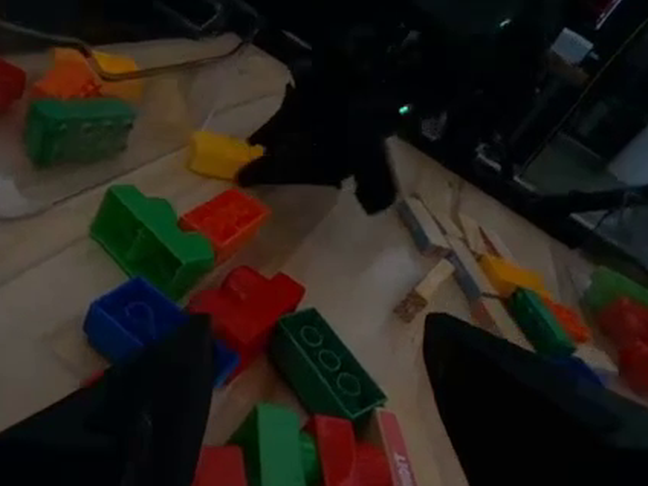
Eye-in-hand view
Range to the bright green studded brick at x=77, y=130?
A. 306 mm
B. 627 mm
A
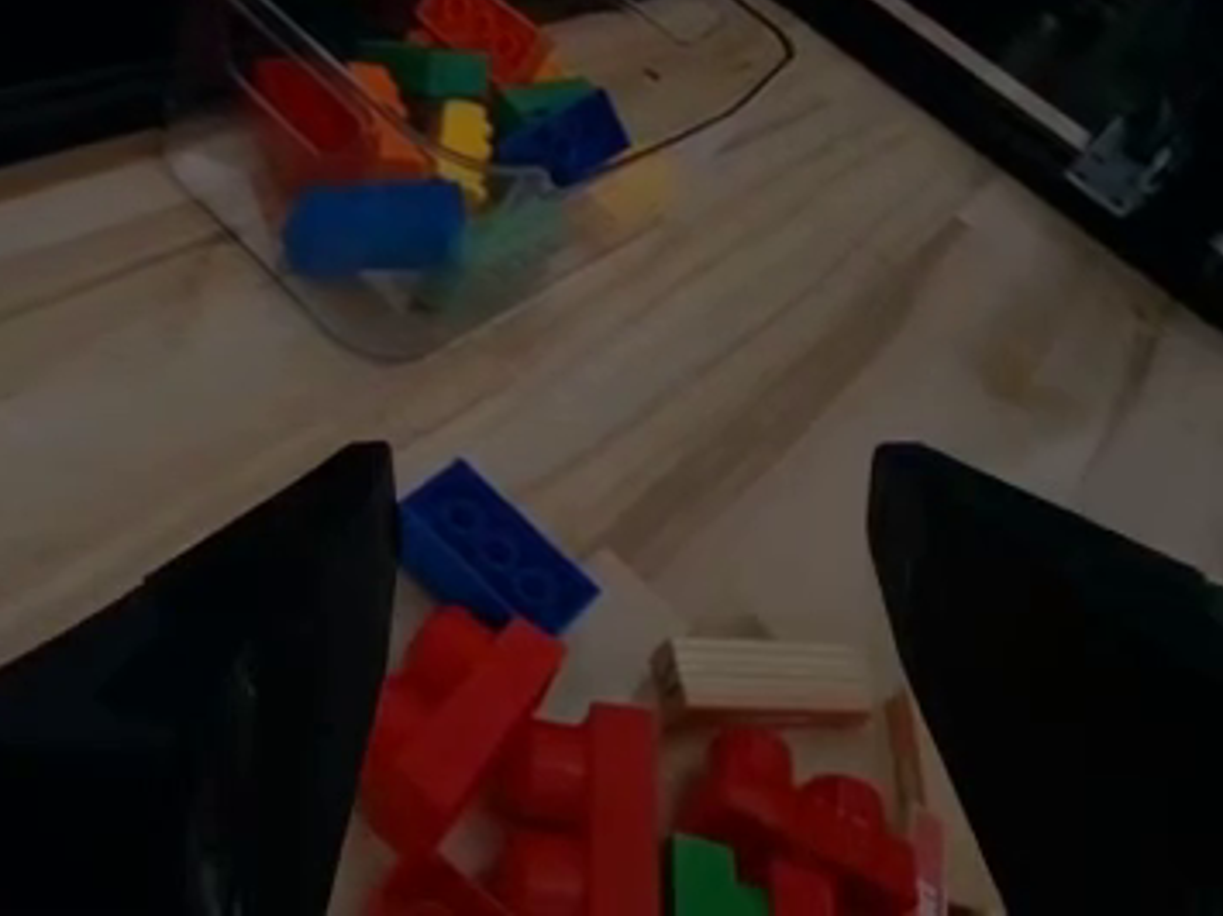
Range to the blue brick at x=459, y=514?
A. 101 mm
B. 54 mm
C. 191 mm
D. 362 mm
D
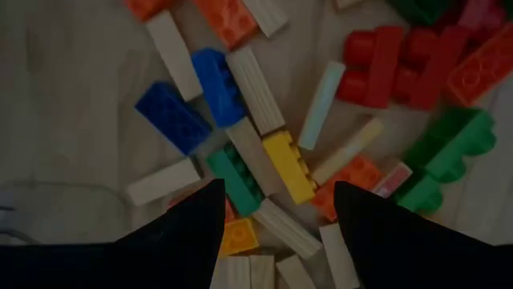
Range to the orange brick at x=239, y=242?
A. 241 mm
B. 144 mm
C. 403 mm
A
